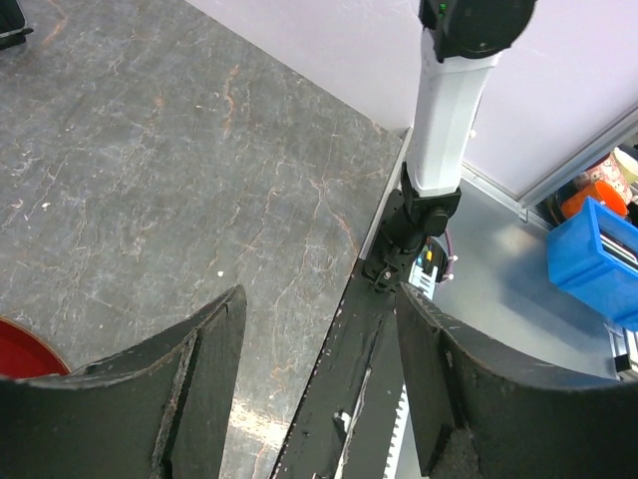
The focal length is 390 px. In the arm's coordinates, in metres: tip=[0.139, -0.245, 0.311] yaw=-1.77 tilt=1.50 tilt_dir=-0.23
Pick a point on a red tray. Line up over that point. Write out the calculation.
Red tray: at (25, 356)
Going straight down, the gripper lands at: (208, 427)
Offset right in the picture ≈ -0.169 m
Offset up in the picture ≈ 0.045 m
Picture right, in the arm's axes = (cos(yaw), sin(yaw)) = (cos(-1.77), sin(-1.77)) = (-0.198, -0.980)
Picture up, in the arm's axes = (-sin(yaw), cos(yaw)) = (0.980, -0.198)
Move = offset right × picture right + offset up × picture up = -0.169 × (-0.198, -0.980) + 0.045 × (0.980, -0.198) = (0.078, 0.157) m
Goal = tip + move = (0.139, -0.245) + (0.078, 0.157) = (0.217, -0.088) m
Distance to move = √(0.078² + 0.157²) = 0.175 m
Lined up before the move (within 0.02 m)? 0.175 ≥ 0.02, so no
